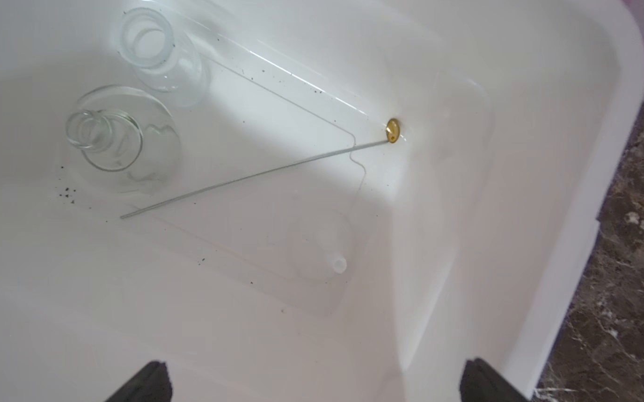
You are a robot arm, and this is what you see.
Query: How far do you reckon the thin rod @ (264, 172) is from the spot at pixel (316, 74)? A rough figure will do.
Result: Around 9cm
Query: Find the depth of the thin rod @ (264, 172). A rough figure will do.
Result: Around 28cm
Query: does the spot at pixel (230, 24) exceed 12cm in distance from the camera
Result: Yep
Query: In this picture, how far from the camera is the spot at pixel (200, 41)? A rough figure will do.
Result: Around 27cm
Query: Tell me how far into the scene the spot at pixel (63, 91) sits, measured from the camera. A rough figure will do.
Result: Around 23cm
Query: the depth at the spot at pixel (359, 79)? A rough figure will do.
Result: Around 27cm
